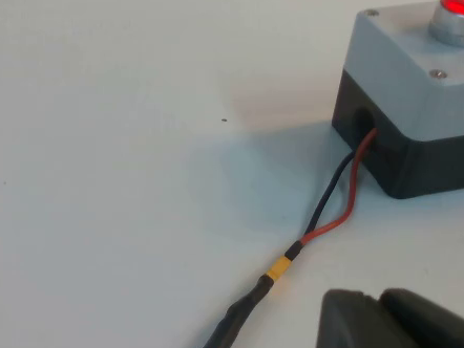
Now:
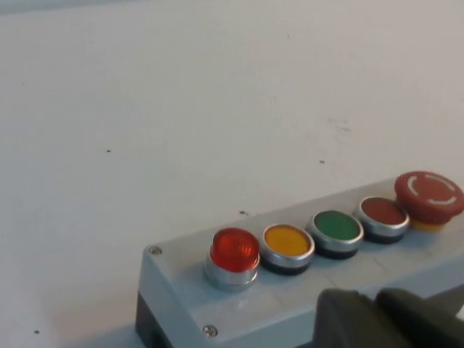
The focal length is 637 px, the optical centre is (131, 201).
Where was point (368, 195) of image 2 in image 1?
out of view
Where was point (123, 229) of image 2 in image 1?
[318, 45]
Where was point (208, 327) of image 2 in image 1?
[435, 71]
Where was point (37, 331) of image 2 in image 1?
[224, 120]
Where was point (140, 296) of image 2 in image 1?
[345, 73]
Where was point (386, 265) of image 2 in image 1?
out of view
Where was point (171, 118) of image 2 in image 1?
out of view
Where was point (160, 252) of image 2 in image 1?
[376, 14]
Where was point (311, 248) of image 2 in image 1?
out of view
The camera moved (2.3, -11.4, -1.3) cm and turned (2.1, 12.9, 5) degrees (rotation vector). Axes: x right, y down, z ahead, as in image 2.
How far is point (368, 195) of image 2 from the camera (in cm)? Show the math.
Match in image 1: out of view, so can't triangulate
Depth ~ 36.7 cm
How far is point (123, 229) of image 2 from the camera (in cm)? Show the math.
Match in image 1: (318, 45)
Lens distortion: small
With the camera's turn undone = (318, 45) rotated by (-2.1, -12.9, -5) degrees = (156, 66)
Disparity in y = 66 - 229 = -163 px
Pixels from centre = 66 - 201 = -135 px
Depth = (focal length * move down - pixels from centre * move ahead) / disparity = (637 * (-11.4) - (-135) * (-1.3)) / (-163) = (-7261.8 - 175.5) / (-163) = -7437.3 / (-163) = 45.6 cm
